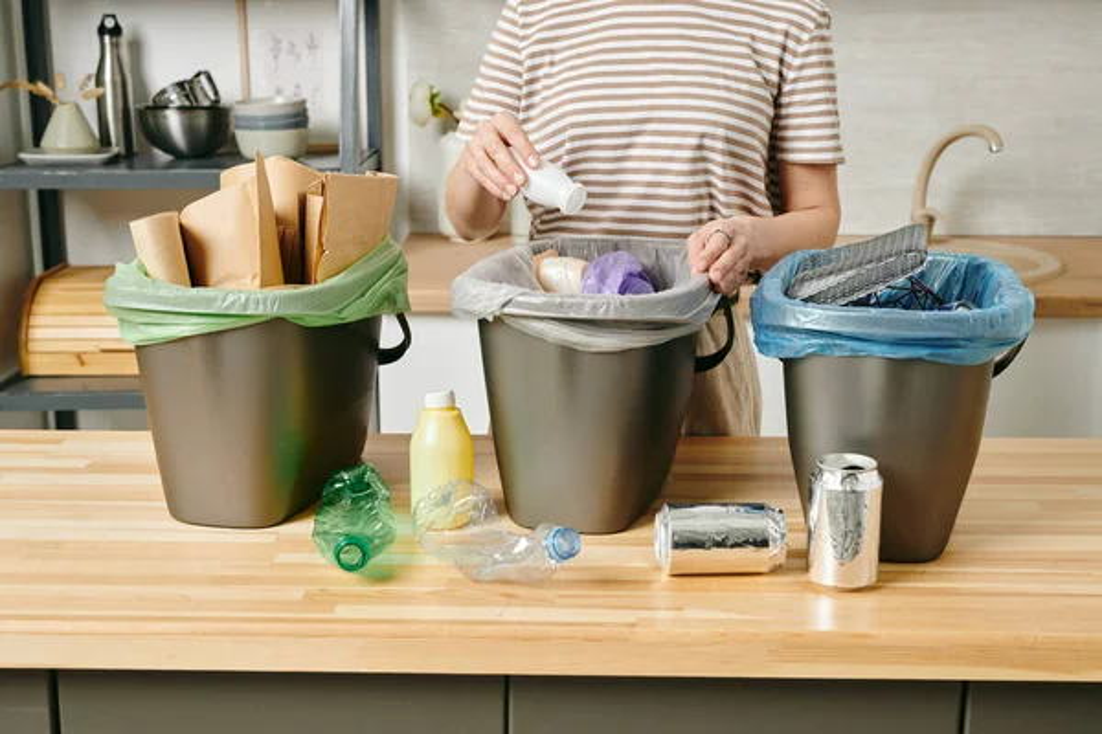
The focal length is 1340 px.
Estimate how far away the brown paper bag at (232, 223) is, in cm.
123.3
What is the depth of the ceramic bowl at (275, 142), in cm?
268.2
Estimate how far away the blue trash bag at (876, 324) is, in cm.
112.9
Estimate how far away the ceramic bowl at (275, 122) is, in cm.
267.0
